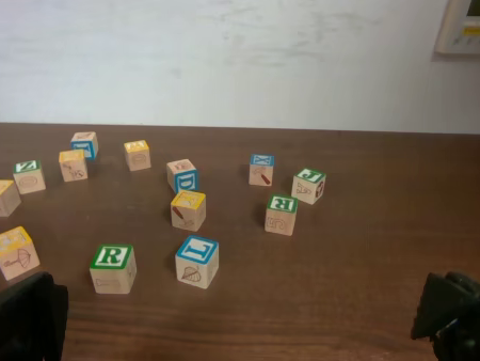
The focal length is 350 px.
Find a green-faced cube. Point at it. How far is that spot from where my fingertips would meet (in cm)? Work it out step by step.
Where the fingertips would meet: at (225, 294), depth: about 9.5 cm
Green-faced cube: at (114, 266), depth: about 29.3 cm
Ahead = object depth - fingertip depth = 29.3 - 9.5 = 19.8 cm
Right of the fingertips: about -9.5 cm
Down from the fingertips: about 4.9 cm
Total distance = sqrt(ahead^2 + right^2 + down^2) = sqrt(19.8^2 + (-9.5)^2 + 4.9^2) = 22.5 cm
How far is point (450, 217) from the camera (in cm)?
42.3
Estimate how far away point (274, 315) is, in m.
0.295
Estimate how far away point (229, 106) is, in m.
0.626
